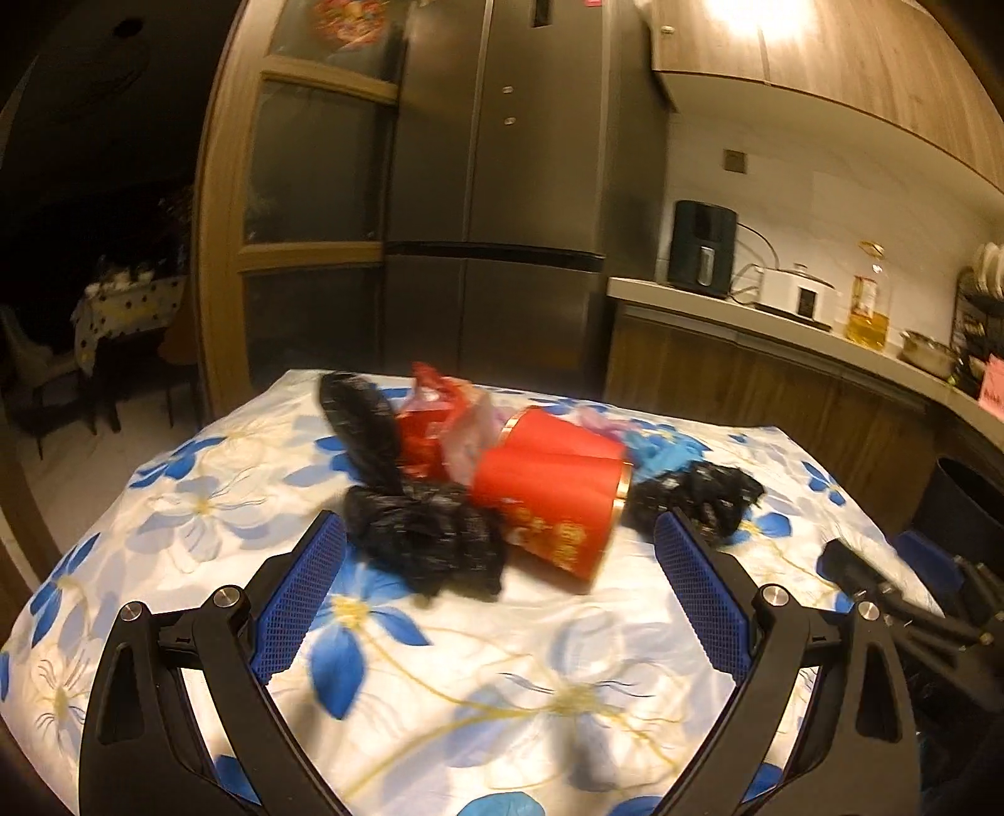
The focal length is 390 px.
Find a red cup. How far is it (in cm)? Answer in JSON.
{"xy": [559, 505], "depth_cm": 20.4}
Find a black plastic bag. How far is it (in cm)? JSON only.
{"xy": [713, 494], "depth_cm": 22.8}
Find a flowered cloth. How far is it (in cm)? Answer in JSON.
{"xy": [538, 701], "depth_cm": 13.7}
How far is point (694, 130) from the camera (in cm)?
105.6
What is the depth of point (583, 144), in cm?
72.0
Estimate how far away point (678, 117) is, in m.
1.067
